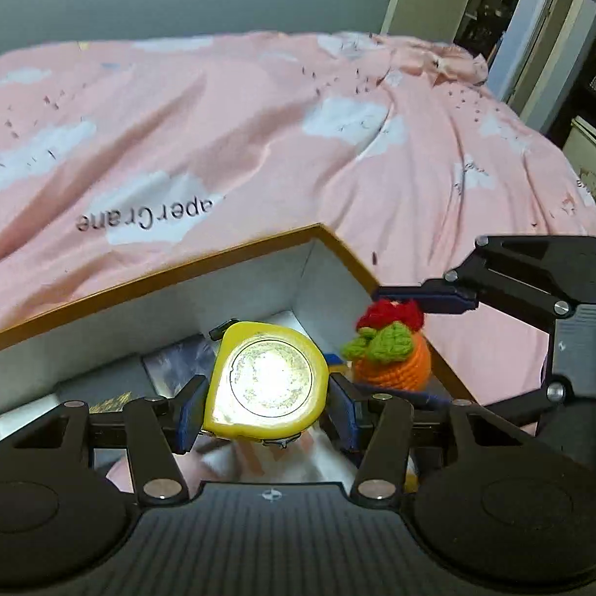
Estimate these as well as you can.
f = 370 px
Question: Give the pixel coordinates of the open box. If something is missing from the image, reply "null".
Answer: [134, 286]

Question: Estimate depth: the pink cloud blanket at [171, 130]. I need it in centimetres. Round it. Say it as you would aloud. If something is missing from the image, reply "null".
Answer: forty centimetres

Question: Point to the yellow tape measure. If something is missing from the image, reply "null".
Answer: [266, 385]

